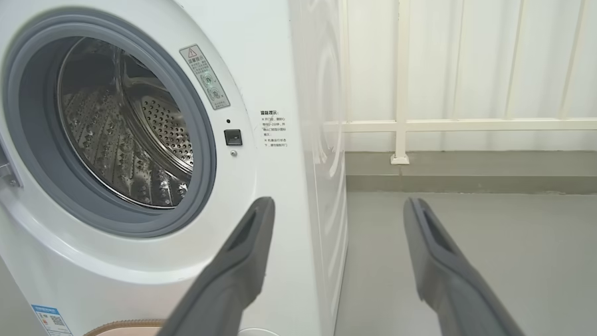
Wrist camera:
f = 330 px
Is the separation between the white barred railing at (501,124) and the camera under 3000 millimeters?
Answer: yes
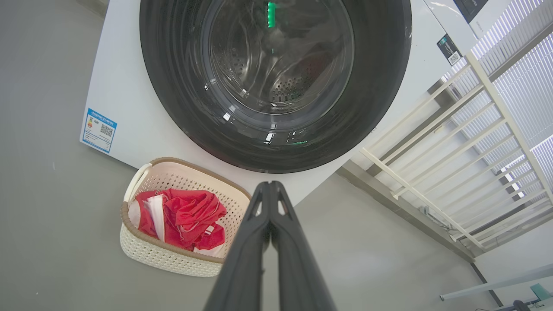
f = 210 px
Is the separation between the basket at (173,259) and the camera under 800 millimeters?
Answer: yes
